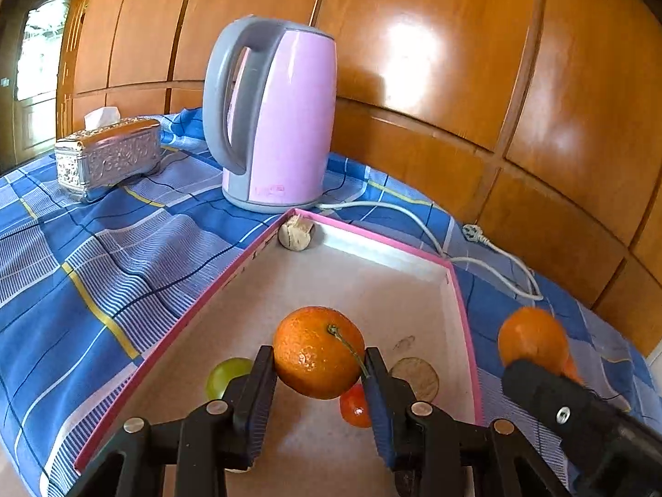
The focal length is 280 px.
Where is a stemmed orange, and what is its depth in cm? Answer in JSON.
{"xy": [318, 352], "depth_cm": 10.1}
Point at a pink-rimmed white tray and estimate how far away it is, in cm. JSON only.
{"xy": [412, 277], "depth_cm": 28.9}
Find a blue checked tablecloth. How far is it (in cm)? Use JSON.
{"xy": [91, 277], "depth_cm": 18.7}
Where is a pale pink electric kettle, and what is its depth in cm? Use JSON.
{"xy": [281, 116], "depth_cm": 27.3}
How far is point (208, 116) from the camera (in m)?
0.228
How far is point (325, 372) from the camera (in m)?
0.100
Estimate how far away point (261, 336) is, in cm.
19.0
